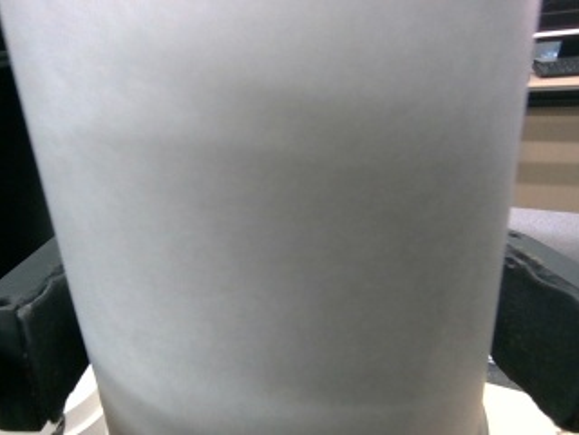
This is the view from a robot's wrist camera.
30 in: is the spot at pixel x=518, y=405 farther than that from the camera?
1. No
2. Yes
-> 1
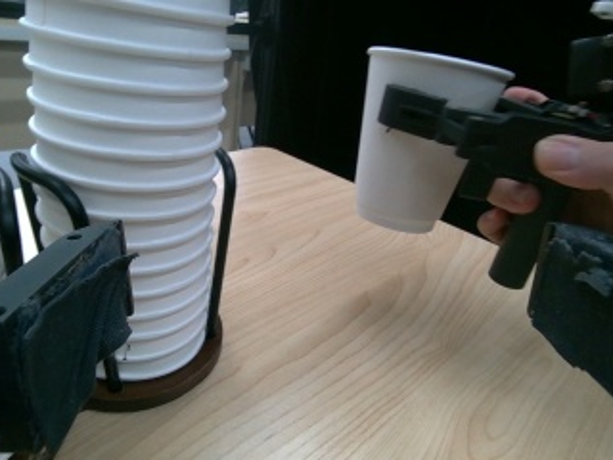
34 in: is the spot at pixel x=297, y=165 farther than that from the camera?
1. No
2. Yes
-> 1
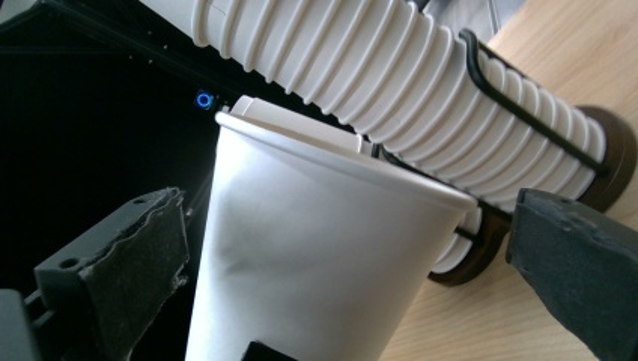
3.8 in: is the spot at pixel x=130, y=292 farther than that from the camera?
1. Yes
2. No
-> 2
